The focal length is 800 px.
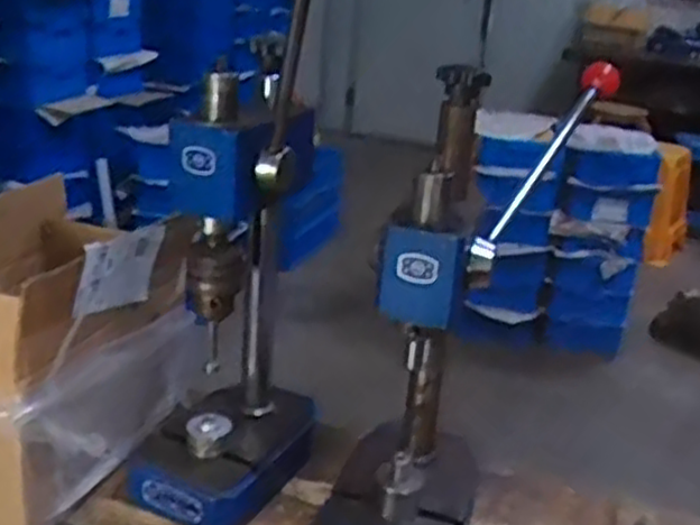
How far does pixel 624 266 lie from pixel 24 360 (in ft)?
5.76

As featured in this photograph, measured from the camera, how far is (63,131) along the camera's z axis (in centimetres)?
202.6

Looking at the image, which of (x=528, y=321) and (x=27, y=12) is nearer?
(x=27, y=12)

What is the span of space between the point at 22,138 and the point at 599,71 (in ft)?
5.29

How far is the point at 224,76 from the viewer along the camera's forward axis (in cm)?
64.6

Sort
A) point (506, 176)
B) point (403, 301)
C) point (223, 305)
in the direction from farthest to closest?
point (506, 176), point (223, 305), point (403, 301)

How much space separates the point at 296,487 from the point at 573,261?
59.09 inches

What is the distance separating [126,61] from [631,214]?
1.42 meters

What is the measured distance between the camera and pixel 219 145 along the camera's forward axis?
2.132 ft

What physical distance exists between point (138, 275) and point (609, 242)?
152.8 centimetres

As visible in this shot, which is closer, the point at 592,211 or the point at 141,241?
the point at 141,241

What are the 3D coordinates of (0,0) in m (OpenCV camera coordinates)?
(-0.770, -0.578, 1.773)

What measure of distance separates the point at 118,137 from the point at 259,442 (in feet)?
4.87

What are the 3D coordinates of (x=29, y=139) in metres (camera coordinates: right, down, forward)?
(-0.779, -0.300, 1.970)

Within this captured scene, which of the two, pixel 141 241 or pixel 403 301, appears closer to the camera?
pixel 403 301

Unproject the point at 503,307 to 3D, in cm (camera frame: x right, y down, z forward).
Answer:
(43.4, 12.8, 226.1)

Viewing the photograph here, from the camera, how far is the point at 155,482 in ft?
2.45

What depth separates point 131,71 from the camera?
7.142ft

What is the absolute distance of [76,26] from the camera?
188.5cm

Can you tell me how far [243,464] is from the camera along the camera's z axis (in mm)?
767

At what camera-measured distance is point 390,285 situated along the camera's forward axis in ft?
2.06

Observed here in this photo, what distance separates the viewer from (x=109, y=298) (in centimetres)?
74.5

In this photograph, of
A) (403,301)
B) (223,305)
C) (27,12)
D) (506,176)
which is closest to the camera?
(403,301)
